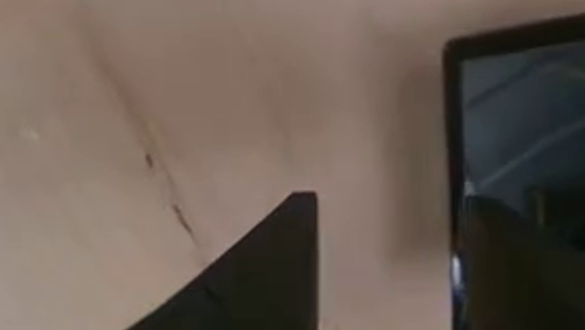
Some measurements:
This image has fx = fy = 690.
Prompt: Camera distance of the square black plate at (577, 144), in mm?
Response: 140 millimeters

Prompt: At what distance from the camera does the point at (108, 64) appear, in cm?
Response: 11.8 centimeters

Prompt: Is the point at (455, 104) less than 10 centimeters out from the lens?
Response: Nope

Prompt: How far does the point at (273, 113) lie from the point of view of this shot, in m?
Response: 0.129 meters

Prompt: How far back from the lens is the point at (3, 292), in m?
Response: 0.126 meters

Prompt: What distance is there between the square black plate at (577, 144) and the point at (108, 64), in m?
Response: 0.094 meters

